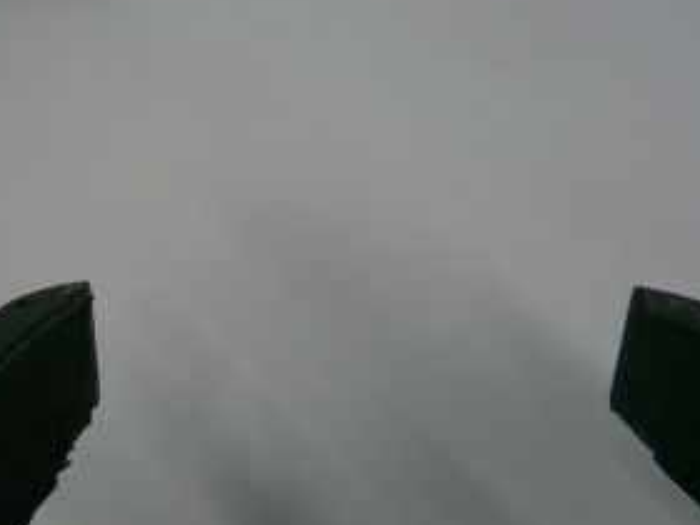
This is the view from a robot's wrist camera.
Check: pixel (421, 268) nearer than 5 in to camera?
no
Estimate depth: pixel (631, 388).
I'd estimate 91 mm.
